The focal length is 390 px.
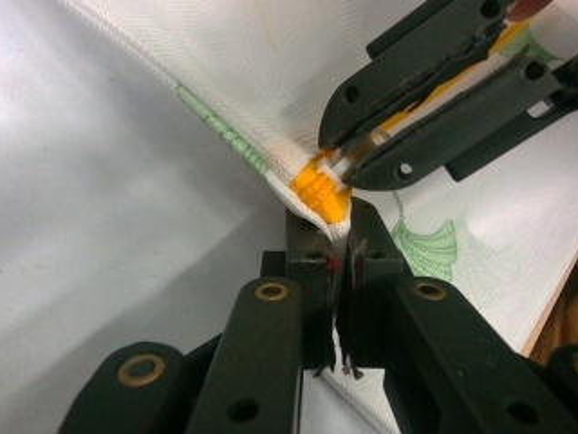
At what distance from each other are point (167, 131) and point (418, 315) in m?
0.08

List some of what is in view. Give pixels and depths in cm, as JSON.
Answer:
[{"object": "orange plastic zip", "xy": [318, 192], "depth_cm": 9.2}]

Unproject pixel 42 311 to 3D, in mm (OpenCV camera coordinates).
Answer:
(-58, 22, 92)

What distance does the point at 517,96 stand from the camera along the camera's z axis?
0.10m

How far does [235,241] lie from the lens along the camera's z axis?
113 millimetres

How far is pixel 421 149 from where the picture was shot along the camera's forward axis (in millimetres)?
105

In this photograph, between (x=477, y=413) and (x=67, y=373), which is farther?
(x=67, y=373)

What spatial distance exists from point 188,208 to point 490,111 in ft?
0.28

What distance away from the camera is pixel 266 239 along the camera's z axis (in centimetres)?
10.8

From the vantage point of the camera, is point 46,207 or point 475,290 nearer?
point 46,207

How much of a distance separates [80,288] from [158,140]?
0.146 ft

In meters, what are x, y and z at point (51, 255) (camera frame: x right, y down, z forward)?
(-0.059, 0.010, 0.096)

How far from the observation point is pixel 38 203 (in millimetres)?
99

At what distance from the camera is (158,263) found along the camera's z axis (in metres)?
0.11

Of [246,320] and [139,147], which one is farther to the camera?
[139,147]

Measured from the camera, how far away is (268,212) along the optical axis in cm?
11.2

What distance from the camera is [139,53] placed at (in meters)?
0.10
